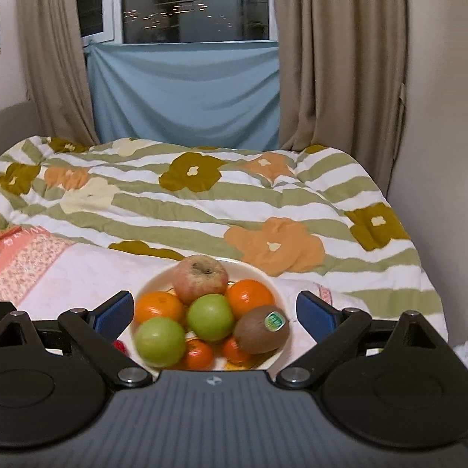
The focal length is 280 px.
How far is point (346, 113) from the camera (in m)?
1.063
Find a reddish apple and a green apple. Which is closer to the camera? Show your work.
Reddish apple: pixel (199, 276), depth ~ 32.3 cm
Green apple: pixel (209, 316), depth ~ 27.6 cm
Depths: 27.6 < 32.3
Closer: green apple
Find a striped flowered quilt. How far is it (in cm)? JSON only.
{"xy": [306, 215], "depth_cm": 80.4}
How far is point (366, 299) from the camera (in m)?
0.542
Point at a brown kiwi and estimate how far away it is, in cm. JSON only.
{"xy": [261, 331], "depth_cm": 25.6}
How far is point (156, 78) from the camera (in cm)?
138.1
